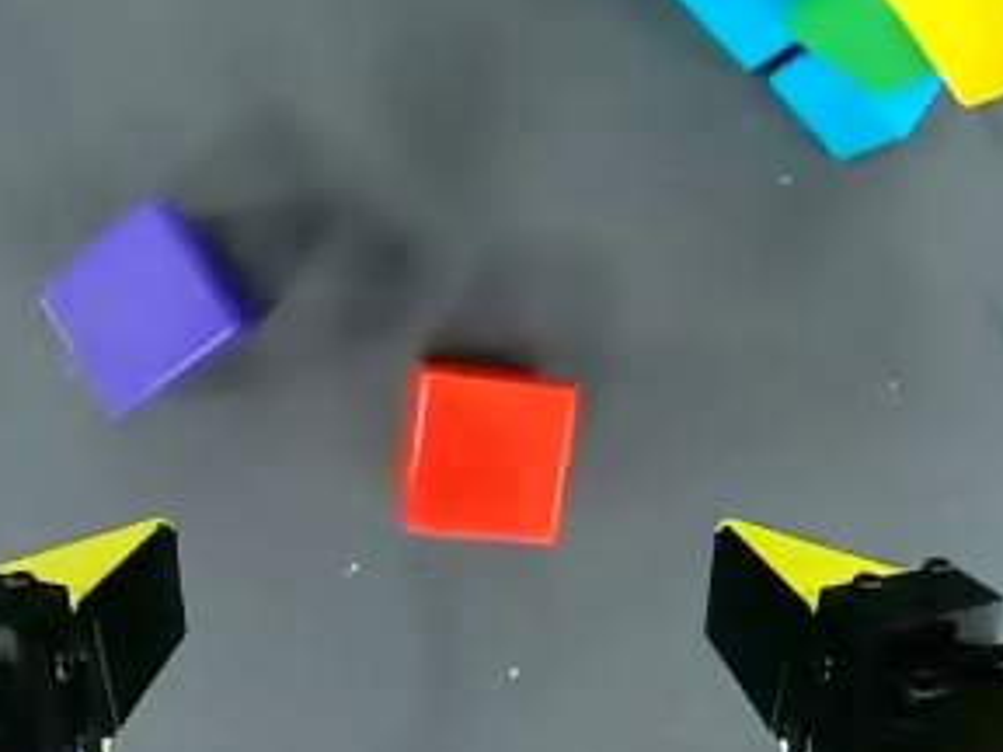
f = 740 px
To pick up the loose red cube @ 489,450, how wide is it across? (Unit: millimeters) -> 32 mm
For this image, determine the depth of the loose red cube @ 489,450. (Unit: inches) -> 5 in
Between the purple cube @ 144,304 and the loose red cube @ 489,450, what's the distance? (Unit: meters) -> 0.07 m
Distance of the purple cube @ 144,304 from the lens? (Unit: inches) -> 5 in
